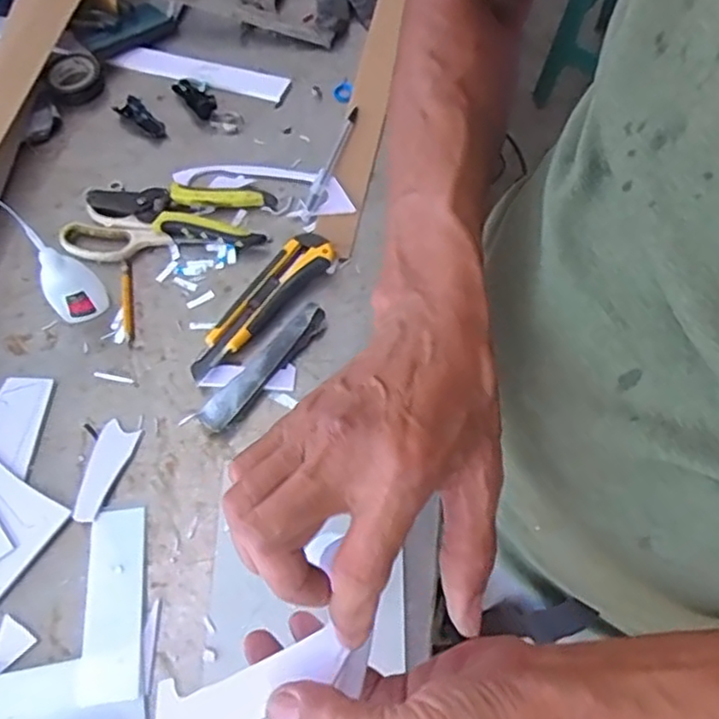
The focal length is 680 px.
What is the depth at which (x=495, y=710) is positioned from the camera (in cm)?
25.6

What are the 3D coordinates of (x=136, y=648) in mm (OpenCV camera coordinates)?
(-154, 199, 469)

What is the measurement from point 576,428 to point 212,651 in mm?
309

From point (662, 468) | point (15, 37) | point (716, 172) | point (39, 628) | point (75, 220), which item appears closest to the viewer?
point (716, 172)

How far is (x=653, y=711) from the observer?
26.7 cm

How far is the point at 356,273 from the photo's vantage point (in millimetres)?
610

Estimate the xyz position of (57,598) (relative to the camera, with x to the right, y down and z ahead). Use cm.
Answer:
(-22.0, 17.4, 49.4)

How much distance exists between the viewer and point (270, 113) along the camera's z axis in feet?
2.317

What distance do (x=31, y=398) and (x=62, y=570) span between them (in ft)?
0.487

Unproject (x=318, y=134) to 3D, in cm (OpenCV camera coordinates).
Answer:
(-4.1, -23.0, 69.4)

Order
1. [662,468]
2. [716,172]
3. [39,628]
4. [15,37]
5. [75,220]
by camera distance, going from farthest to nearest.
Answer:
[15,37] → [75,220] → [39,628] → [662,468] → [716,172]

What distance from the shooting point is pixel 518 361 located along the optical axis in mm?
332

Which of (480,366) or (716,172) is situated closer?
(716,172)

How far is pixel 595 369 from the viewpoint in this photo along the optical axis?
29.8 centimetres

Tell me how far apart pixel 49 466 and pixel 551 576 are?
389mm

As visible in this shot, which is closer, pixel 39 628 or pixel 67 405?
pixel 39 628

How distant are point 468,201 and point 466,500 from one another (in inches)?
5.66

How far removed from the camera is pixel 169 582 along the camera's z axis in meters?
0.494

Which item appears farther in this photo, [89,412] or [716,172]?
[89,412]

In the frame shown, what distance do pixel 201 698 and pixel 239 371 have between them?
31.2cm

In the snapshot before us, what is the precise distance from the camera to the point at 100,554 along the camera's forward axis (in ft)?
1.638

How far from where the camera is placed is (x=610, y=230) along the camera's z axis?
0.998ft

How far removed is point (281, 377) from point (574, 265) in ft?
1.005
